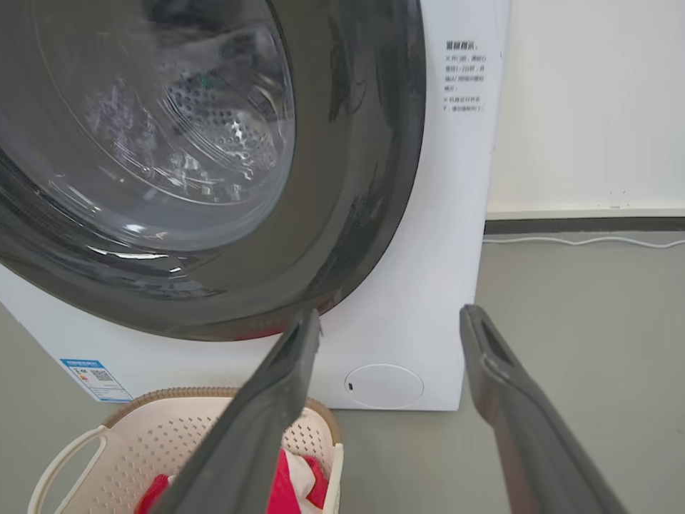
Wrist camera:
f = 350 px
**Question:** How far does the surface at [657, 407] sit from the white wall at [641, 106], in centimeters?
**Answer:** 57.8 cm

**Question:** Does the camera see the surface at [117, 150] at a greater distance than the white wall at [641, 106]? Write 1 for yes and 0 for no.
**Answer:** 0

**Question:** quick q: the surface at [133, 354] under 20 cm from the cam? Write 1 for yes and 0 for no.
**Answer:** 0

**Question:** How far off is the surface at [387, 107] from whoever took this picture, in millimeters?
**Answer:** 218 mm

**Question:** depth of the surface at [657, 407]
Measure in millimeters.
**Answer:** 442 mm

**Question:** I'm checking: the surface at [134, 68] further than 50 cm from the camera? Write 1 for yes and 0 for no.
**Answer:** 0

